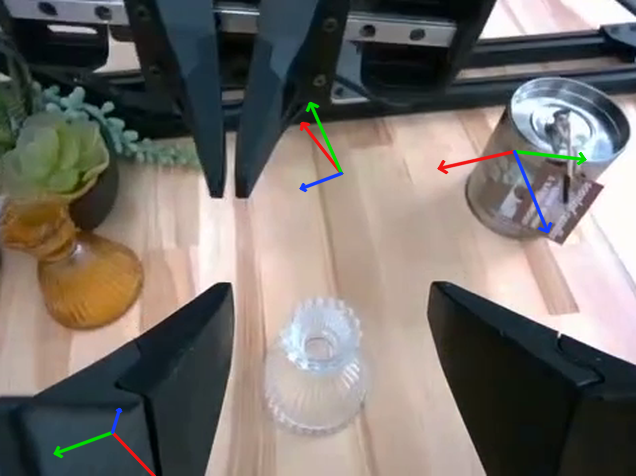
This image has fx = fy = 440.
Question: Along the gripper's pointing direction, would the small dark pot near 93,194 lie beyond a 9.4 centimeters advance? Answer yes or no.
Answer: Yes.

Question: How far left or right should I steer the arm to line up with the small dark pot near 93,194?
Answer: 15.5 centimeters left.

